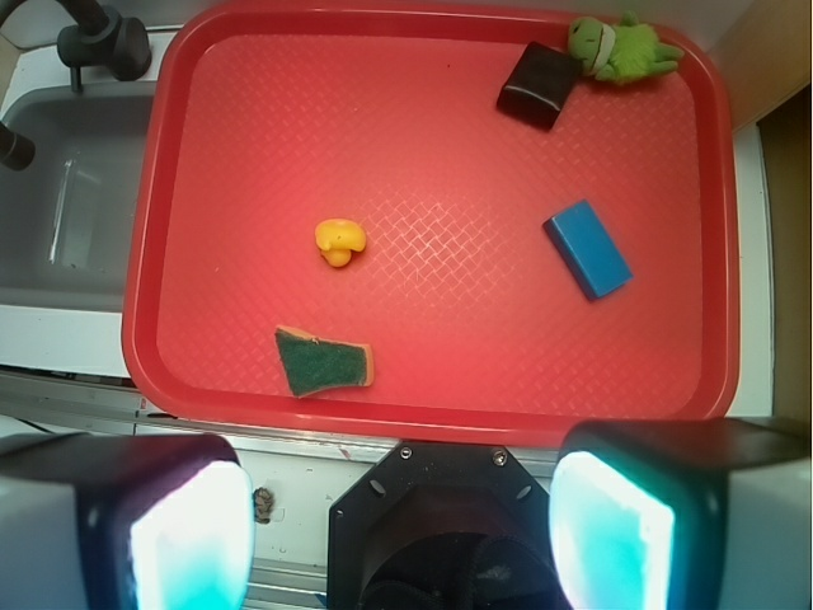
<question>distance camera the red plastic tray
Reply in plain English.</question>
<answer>28.5 cm.</answer>
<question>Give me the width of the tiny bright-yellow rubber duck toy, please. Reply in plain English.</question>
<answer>Somewhere near 3.0 cm.</answer>
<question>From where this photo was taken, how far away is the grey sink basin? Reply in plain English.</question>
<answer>Close to 29.2 cm.</answer>
